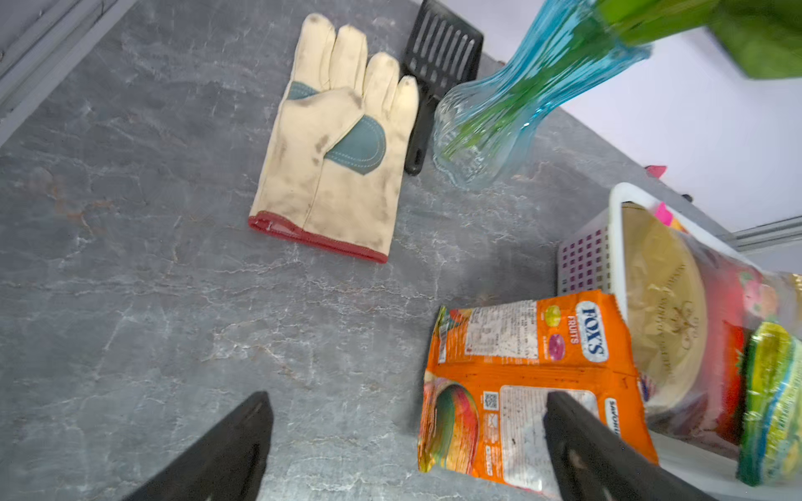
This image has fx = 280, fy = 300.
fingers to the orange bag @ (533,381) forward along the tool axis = 7.5 cm
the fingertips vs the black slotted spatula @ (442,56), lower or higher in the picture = Lower
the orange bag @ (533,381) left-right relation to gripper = Right
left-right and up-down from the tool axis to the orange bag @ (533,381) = Right: 9.1 cm / down: 8.2 cm
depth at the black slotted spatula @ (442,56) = 37.4 cm
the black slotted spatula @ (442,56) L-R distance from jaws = Right: 5.1 cm
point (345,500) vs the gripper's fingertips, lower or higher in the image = Lower
